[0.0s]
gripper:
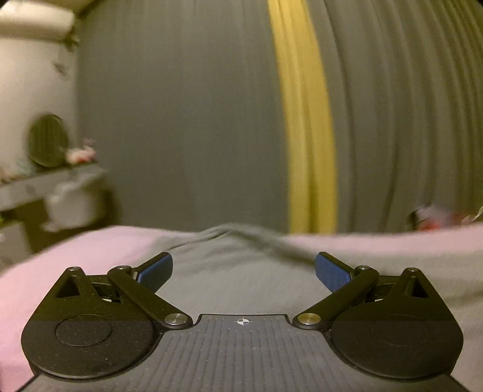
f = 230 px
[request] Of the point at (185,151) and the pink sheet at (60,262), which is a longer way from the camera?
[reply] the point at (185,151)
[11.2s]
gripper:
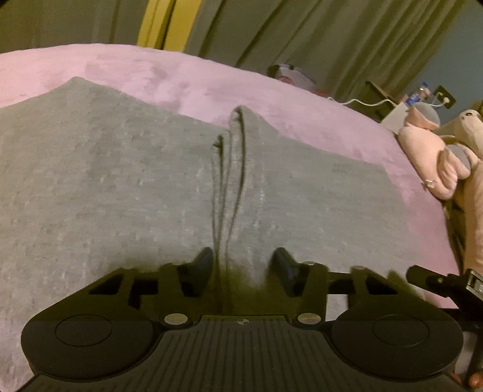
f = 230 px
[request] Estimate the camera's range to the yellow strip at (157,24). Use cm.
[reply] 70.8 centimetres
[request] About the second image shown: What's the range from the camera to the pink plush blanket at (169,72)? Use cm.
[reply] 29.8 centimetres
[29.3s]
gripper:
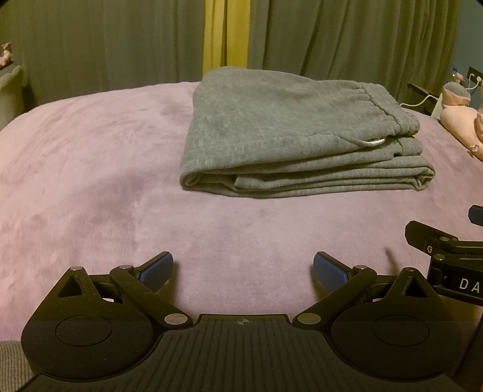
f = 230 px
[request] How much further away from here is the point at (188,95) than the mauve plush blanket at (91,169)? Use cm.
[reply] 17.0 centimetres
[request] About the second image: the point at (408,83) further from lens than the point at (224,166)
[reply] yes
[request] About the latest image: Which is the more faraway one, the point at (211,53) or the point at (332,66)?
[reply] the point at (332,66)
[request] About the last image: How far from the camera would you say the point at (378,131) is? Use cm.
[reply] 19.8 centimetres
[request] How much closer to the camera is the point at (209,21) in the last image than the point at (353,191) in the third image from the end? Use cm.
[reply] 32.2 centimetres
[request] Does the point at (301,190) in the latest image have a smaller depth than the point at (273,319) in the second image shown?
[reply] no
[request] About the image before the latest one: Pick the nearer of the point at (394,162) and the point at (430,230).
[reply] the point at (430,230)
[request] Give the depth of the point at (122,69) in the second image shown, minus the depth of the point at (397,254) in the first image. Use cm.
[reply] -7.6 centimetres
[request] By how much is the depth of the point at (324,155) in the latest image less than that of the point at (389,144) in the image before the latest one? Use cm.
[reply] 31.2 centimetres
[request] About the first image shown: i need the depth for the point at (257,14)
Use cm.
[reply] 93.0 centimetres
